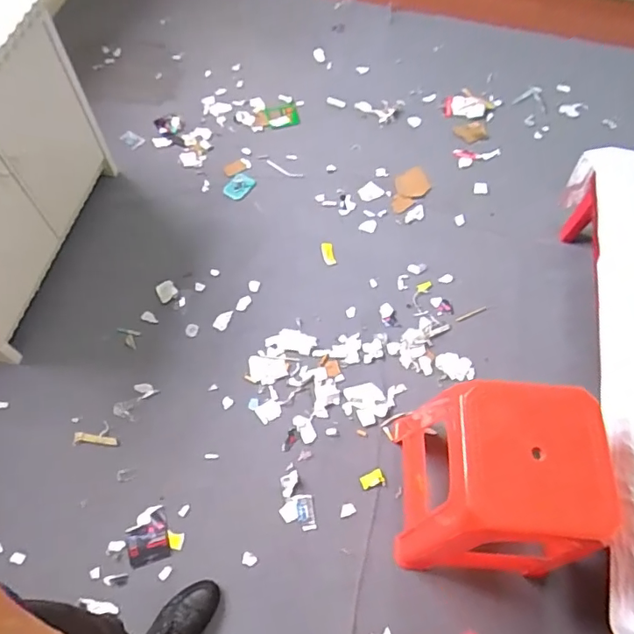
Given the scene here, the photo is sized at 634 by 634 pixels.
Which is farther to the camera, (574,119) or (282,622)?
(574,119)

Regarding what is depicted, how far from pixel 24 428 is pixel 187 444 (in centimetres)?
45.0

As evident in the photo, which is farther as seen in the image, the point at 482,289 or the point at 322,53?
the point at 322,53

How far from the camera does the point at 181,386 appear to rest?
144.8 cm

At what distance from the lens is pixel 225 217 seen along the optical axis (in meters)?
1.73

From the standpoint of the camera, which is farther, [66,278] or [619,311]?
[66,278]

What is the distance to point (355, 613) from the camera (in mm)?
1207

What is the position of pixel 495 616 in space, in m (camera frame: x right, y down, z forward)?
(0.431, 0.725, 1.238)

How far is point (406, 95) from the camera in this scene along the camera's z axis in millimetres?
1895

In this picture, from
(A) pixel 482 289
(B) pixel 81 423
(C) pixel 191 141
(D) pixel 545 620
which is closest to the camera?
(D) pixel 545 620

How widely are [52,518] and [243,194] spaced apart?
43.88 inches

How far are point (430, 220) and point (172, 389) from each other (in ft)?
3.19

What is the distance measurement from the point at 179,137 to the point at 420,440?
1363mm

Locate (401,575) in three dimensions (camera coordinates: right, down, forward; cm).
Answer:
(20.2, 61.9, 122.5)

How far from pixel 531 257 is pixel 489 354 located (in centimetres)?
35.5

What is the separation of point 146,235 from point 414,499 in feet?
3.79

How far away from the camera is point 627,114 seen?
1.88 metres

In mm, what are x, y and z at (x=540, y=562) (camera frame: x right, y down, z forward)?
(470, 516, 1076)

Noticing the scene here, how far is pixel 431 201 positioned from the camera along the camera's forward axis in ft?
5.61

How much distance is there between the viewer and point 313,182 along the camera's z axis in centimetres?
175.3

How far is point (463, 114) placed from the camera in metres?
1.88

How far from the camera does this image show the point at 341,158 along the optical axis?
1.78 m

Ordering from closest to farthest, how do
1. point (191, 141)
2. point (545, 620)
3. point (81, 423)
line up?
point (545, 620)
point (81, 423)
point (191, 141)
